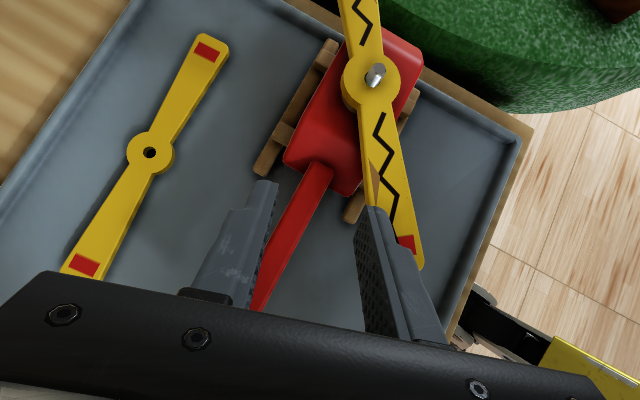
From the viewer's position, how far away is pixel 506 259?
42.52 inches

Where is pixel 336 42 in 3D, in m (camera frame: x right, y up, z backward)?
(0.014, 0.132, -0.282)

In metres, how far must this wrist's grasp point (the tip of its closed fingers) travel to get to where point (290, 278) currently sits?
0.13

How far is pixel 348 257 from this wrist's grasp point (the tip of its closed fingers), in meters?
0.13

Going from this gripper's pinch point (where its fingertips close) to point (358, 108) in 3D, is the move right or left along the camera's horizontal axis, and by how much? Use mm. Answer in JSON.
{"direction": "right", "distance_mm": 22}

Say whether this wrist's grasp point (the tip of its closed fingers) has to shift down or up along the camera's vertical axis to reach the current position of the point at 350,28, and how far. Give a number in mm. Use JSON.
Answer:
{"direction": "up", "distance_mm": 99}

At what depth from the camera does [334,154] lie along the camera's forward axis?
20.4 cm

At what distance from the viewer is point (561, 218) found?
1127 mm

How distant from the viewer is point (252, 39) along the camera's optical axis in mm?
282

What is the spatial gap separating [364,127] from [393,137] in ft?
0.05

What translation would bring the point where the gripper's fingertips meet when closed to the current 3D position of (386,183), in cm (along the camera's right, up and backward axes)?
(3.6, 1.4, -2.4)

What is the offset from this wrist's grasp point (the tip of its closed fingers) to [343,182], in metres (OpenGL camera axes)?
(0.016, 0.017, -0.061)

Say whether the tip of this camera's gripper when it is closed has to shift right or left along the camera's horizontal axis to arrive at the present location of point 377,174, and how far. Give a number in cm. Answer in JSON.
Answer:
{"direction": "right", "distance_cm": 3.1}

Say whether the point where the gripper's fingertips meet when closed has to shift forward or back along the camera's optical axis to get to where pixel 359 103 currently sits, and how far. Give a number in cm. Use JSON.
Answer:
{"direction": "forward", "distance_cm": 2.7}

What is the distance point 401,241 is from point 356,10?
5.03 inches

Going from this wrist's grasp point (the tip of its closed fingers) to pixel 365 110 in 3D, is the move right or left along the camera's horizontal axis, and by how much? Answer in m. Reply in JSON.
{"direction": "right", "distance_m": 0.025}

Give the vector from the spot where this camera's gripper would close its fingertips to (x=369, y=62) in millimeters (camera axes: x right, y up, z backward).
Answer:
(28, 80, -31)

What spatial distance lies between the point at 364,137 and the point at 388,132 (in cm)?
1.4

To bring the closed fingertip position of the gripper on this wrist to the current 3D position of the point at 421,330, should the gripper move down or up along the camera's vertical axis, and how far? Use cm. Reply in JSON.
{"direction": "down", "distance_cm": 2.8}

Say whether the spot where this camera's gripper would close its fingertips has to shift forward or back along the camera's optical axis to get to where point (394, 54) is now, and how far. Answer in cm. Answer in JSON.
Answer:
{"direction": "forward", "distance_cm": 5.6}
